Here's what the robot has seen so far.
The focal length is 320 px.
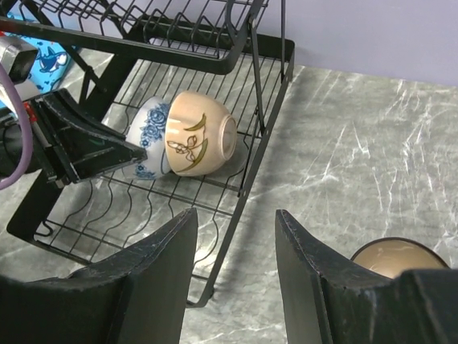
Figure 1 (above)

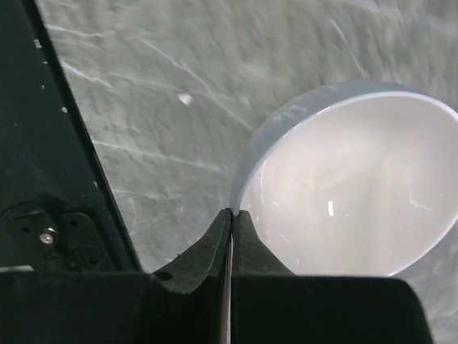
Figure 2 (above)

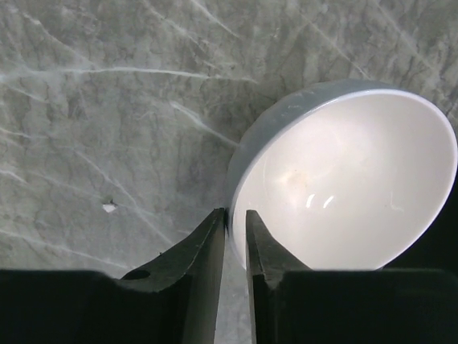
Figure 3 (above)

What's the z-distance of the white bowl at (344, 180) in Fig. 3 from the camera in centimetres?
About 19.6 centimetres
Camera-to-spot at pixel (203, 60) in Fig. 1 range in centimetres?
About 26.8 centimetres
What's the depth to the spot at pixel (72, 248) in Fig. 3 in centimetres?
About 22.1 centimetres
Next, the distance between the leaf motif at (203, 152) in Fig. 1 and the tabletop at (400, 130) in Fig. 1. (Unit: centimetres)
About 30.6 centimetres
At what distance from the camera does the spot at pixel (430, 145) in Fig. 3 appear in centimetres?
About 15.1 centimetres
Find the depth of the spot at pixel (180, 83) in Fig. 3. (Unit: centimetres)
About 17.2 centimetres
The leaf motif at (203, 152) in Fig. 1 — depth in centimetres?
About 39.2 centimetres
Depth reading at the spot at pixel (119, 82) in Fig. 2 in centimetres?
About 20.9 centimetres
